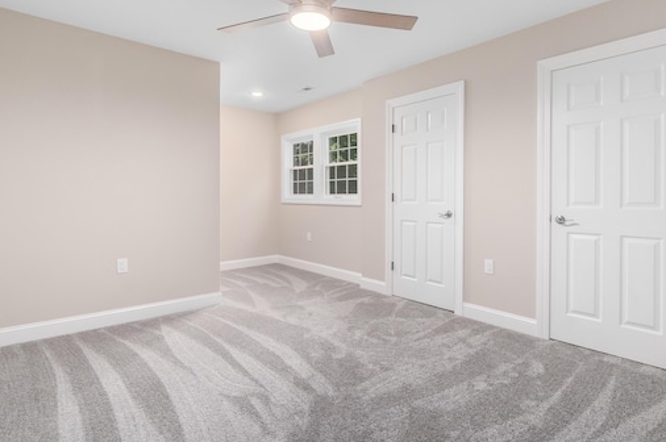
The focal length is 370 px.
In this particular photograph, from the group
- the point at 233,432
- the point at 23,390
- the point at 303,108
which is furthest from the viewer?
the point at 303,108

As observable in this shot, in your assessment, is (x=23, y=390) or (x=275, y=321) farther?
(x=275, y=321)

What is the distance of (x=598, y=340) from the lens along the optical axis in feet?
8.75

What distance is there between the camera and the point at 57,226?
3119 mm

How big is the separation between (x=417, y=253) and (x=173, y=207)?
253 cm

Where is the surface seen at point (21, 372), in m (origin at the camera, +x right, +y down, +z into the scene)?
(-1.95, 0.95, 2.49)

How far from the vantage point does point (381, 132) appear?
4.24 metres

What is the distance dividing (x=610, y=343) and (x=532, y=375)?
2.52ft

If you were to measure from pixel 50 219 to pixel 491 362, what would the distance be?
353 centimetres

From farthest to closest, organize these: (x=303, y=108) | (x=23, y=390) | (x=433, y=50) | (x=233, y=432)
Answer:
(x=303, y=108) → (x=433, y=50) → (x=23, y=390) → (x=233, y=432)

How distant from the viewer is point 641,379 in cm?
226

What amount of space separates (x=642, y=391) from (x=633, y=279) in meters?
0.73

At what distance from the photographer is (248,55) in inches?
144

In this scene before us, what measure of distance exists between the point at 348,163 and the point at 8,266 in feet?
11.8

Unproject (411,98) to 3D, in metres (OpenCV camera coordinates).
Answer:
(0.84, -1.32, 3.86)

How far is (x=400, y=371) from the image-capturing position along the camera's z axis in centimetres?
244

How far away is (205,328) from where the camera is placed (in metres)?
3.29

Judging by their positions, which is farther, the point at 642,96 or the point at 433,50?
the point at 433,50

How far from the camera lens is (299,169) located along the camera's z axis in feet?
19.9

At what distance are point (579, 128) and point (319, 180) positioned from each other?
11.7 feet

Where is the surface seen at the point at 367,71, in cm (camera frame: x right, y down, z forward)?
(40, -170, 409)

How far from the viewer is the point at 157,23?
3.00 m

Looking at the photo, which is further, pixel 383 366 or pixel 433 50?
pixel 433 50
